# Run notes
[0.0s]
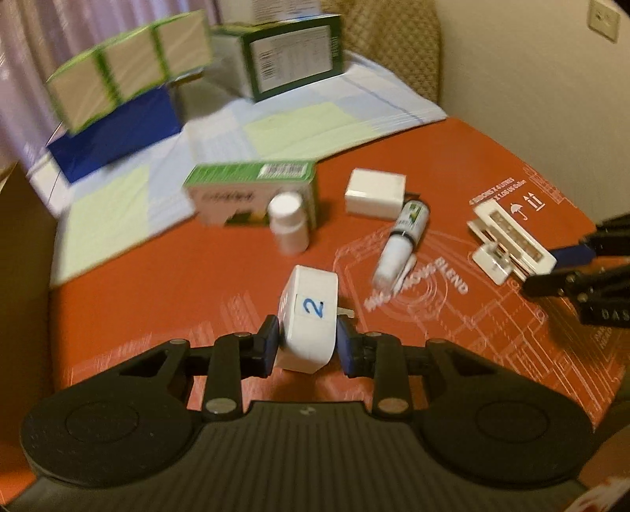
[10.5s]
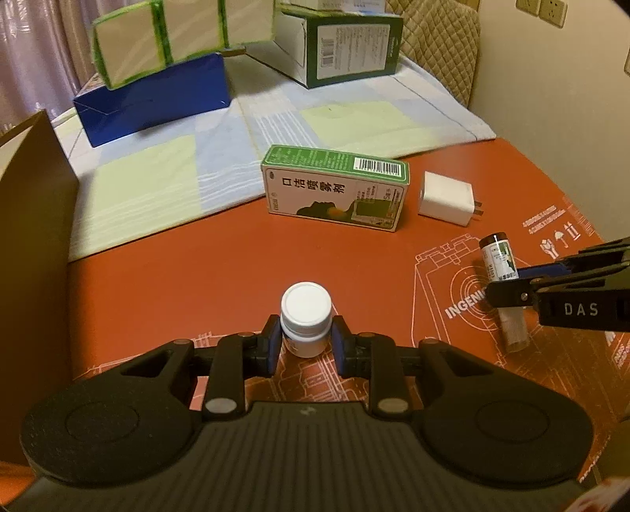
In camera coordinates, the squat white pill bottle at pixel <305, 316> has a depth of 133 millimeters.
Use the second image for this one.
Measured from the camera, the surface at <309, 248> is 241 millimeters away.
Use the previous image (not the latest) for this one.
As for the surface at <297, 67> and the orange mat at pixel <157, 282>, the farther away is the surface at <297, 67>.
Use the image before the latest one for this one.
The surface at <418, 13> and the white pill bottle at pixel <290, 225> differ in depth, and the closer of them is the white pill bottle at pixel <290, 225>.
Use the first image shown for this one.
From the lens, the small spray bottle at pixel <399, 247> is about 218 millimeters away.
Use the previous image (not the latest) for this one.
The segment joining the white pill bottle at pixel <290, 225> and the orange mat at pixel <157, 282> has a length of 134 millimeters.
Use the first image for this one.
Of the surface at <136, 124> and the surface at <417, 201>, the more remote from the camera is the surface at <136, 124>.
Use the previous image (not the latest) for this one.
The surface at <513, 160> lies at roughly 311 millimeters from the camera.
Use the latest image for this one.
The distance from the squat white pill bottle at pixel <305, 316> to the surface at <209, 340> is 95 millimeters.
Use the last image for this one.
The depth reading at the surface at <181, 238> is 247 millimeters.
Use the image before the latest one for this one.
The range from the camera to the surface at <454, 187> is 284 millimeters.
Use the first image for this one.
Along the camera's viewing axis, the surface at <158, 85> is 342 millimeters out.
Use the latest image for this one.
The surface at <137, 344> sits 184 millimeters from the camera.
